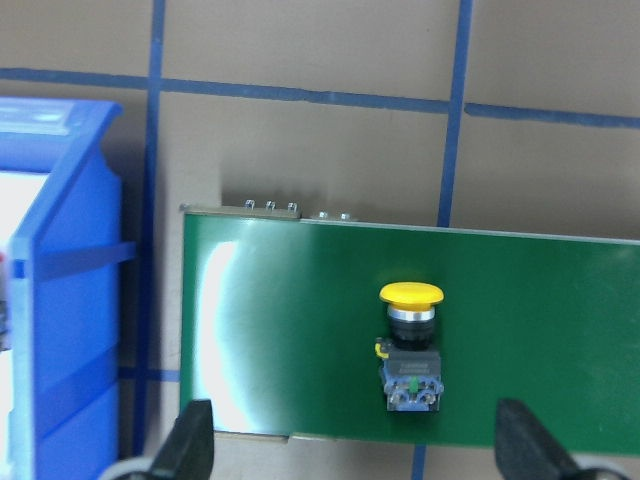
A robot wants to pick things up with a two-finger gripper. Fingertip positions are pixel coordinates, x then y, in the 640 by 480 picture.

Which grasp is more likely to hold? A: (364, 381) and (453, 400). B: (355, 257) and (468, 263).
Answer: A

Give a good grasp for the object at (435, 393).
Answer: [[370, 358], [448, 356]]

